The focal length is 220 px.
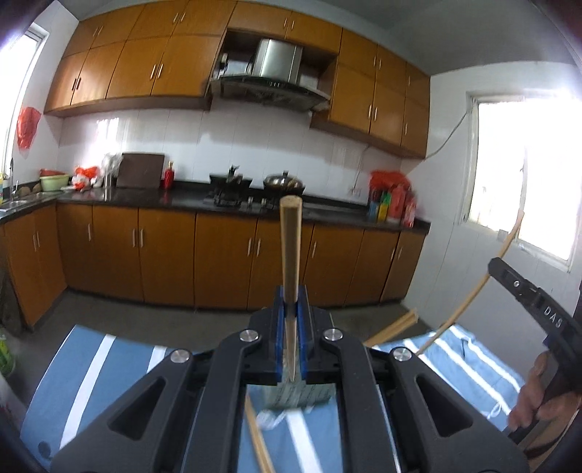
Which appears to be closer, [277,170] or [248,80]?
[248,80]

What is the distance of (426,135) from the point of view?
1766 millimetres

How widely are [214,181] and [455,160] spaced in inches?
79.19

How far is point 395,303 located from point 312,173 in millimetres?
1515

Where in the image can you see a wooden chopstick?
[290,251]

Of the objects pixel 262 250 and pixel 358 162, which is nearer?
pixel 262 250

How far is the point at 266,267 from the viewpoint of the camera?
147.2 centimetres

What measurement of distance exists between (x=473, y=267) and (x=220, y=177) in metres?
2.02

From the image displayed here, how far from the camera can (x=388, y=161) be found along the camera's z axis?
2.14m

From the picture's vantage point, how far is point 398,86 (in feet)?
5.03

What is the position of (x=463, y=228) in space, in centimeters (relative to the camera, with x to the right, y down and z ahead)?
(143.6, -7.9, 145.0)

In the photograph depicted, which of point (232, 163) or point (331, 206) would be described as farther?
point (331, 206)

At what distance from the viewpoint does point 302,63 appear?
1593mm

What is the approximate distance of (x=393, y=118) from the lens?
1618mm

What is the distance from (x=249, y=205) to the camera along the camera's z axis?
1.46 metres

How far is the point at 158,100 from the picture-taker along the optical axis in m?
1.20

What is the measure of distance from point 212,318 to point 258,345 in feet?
5.03

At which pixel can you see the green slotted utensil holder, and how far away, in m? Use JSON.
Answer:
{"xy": [296, 395], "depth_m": 0.305}

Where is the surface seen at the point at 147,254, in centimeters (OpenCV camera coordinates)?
(-91.0, 10.6, 121.1)
